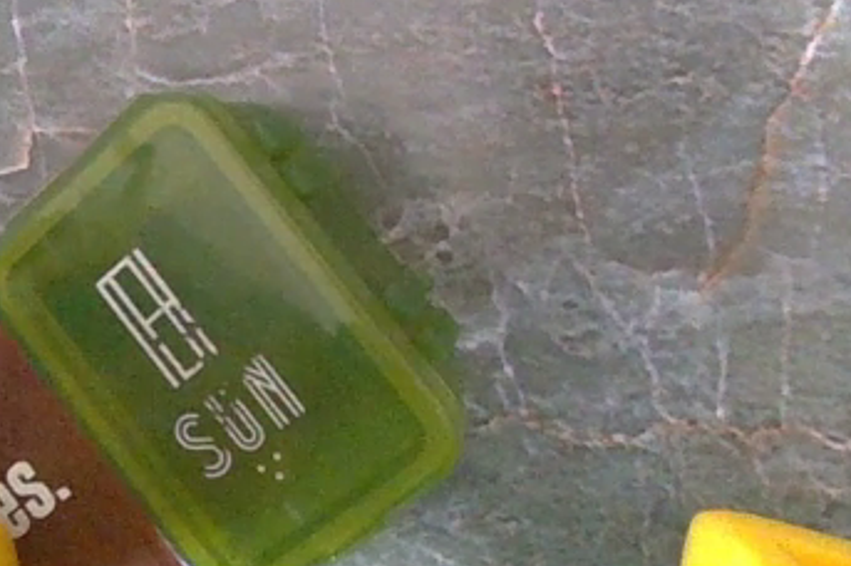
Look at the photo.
(1) Looking at the green container lid, how wide is it (cm)? Digits only.
Solution: 4.0
(2) Need depth of the green container lid from the camera. Use cm. Digits only.
Solution: 8.2
